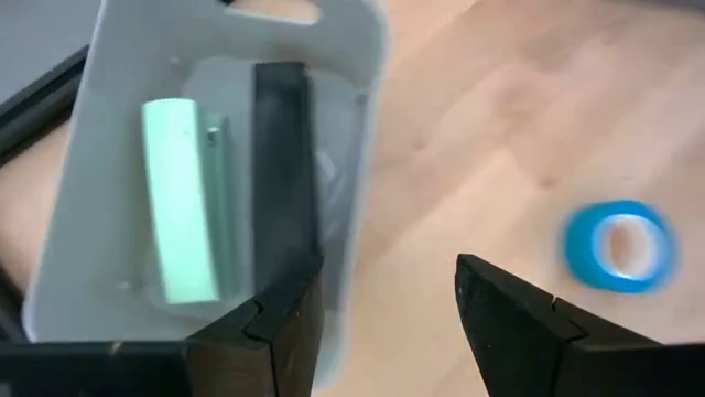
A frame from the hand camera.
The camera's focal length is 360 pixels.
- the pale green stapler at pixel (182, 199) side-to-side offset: Left: 10.1 centimeters
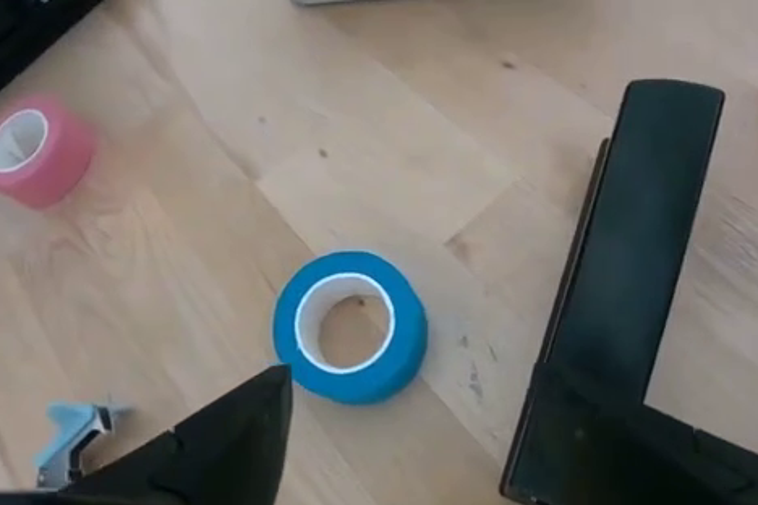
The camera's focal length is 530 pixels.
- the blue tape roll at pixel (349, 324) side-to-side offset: Left: 1.5 centimeters
